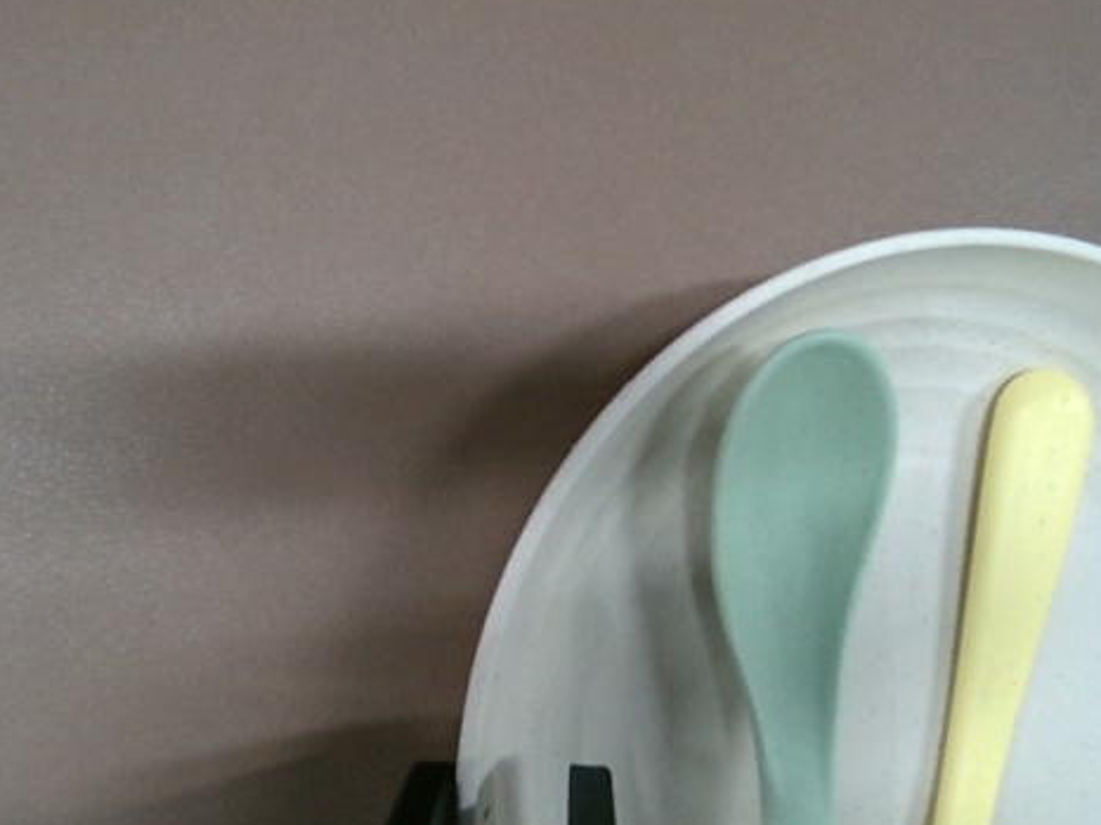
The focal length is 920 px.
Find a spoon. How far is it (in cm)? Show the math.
Position in the image: (809, 436)
Endpoints: (758, 781), (824, 332)
Apparent span = √((824 - 758)² + (781 - 332)²) = 454 px
Actual span ≈ 8.5 cm
Distance = focal length × actual span / apparent span = 920 × 8.5 / 454 = 17.2 cm
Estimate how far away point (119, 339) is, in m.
0.159
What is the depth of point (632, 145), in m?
0.177
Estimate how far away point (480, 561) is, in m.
0.177
